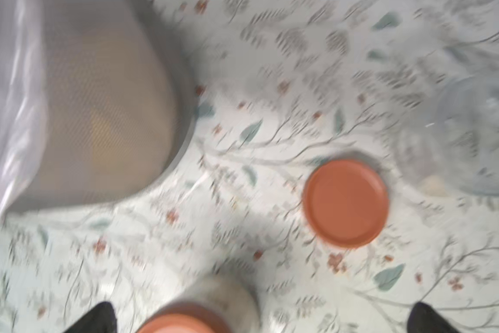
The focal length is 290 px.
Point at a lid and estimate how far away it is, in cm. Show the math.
Position in the image: (345, 193)
Endpoints: (303, 203), (388, 203)
Span in the image = 388 - 303 = 85 px
True span ~ 8.1 cm
Depth = focal length * true span / span in the image = 290 * 8.1 / 85 = 27.6 cm
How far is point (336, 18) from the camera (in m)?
0.334
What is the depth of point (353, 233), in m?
0.282
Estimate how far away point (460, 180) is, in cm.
29.1
